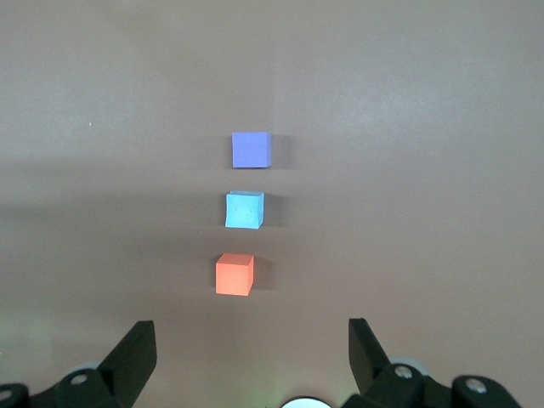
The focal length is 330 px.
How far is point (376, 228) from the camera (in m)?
0.622
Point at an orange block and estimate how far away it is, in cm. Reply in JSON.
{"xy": [233, 267], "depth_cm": 62.0}
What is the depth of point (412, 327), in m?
0.649
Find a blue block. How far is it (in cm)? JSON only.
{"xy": [244, 204], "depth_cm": 58.8}
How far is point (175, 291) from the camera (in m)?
0.705
